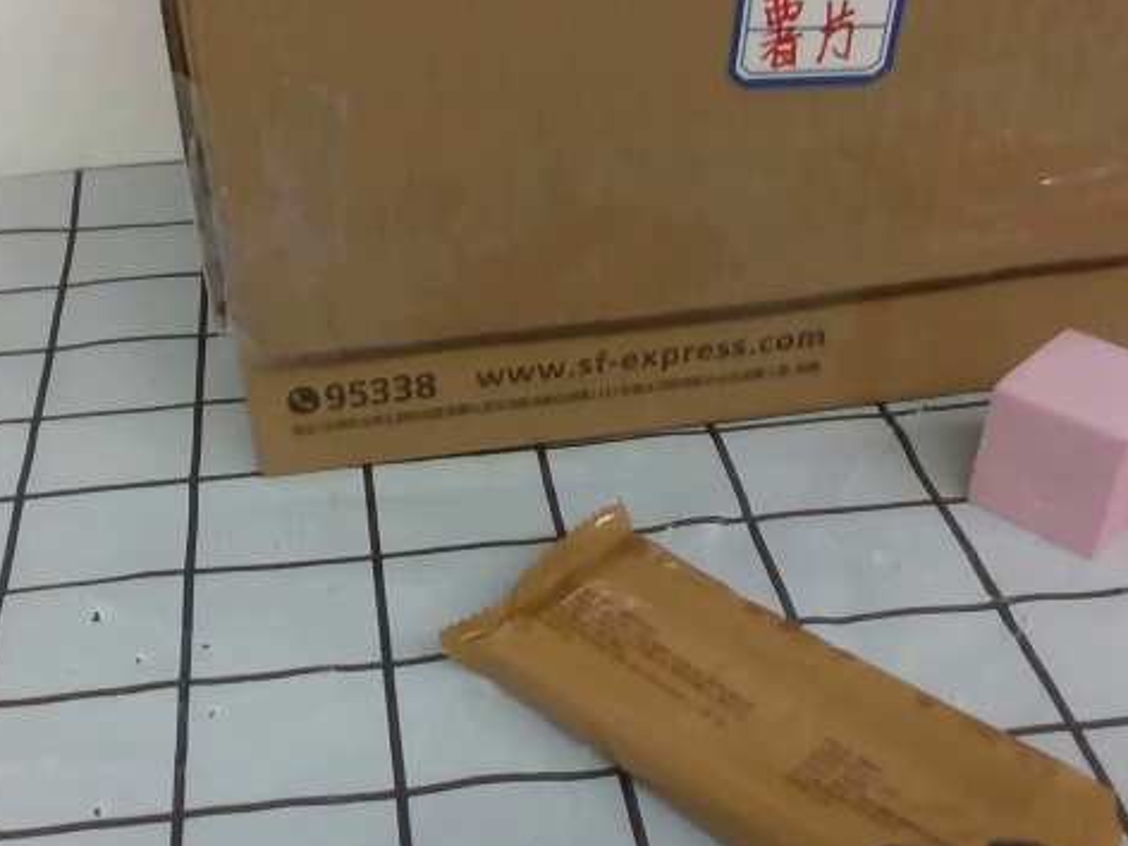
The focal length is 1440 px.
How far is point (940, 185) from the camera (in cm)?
36.0
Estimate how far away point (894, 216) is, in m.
0.365
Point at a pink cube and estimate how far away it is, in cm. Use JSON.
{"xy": [1074, 436], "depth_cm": 34.6}
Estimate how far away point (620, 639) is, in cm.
32.5
